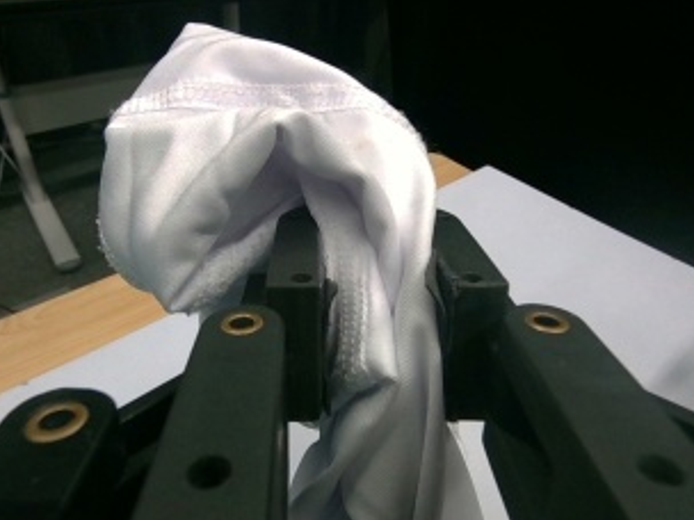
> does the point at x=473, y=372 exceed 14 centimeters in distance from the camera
No.
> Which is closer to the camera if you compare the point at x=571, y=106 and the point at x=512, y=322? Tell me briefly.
Looks like the point at x=512, y=322.
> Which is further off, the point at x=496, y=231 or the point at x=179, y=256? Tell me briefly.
the point at x=496, y=231
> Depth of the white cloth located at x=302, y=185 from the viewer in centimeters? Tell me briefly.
Estimated at 9.6 centimeters.
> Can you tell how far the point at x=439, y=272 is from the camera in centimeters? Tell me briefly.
Around 9.1 centimeters.
